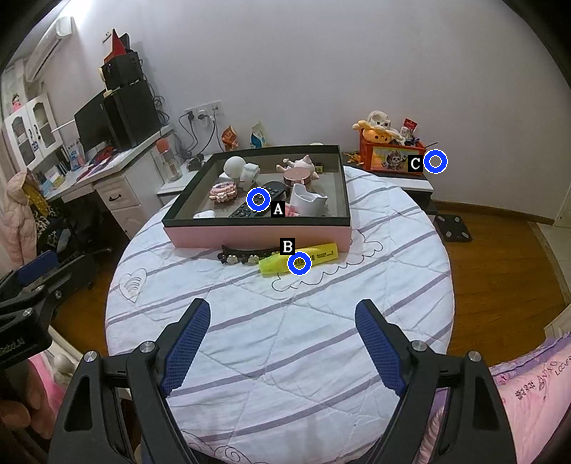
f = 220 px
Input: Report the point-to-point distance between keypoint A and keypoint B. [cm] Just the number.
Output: 15.0
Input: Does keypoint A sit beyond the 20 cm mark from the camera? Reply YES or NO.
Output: YES
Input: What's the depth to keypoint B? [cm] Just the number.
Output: 28.1
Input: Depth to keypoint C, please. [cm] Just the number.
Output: 108.8
